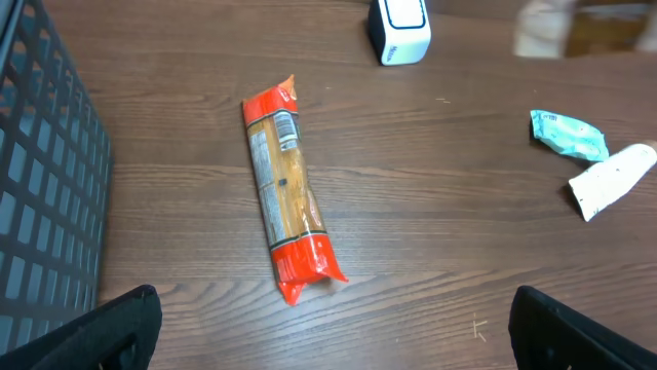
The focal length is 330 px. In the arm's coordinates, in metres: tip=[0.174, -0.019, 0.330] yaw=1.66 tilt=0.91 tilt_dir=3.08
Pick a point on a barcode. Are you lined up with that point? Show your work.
Barcode: pixel (283, 121)
Going straight down, the gripper lands at: (272, 331)
Error right in the picture ≈ -0.008 m, after correcting for the viewing angle (in raw pixels, the point is right of the landing spot)
Error up in the picture ≈ 0.261 m
Picture right, in the arm's axes = (cos(yaw), sin(yaw)) = (cos(1.66), sin(1.66)) = (-0.089, 0.996)
Picture up, in the arm's axes = (-sin(yaw), cos(yaw)) = (-0.996, -0.089)
Move = error right × picture right + error up × picture up = -0.008 × (-0.089, 0.996) + 0.261 × (-0.996, -0.089) = (-0.259, -0.031) m
Target = tip + move = (0.174, -0.019) + (-0.259, -0.031) = (-0.085, -0.050) m
Distance to move = √((-0.259)² + (-0.031)²) = 0.261 m
Lined up (within 0.02 m)? 0.261 ≥ 0.02, so no
